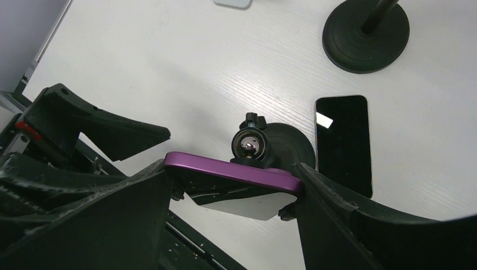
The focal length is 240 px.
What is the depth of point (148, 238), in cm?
10.1
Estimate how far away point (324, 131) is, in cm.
34.5
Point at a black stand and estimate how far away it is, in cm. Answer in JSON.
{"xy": [365, 37], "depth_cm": 33.1}
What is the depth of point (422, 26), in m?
0.332
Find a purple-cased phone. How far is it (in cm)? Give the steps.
Pixel: (239, 189)
Edges: (174, 178), (296, 199)
Apparent span = √((296 - 174)² + (199 - 178)²) = 124 px
Actual span ≈ 6.2 cm
Distance from the camera = focal length · actual span / apparent span = 240 · 6.2 / 124 = 12.0 cm
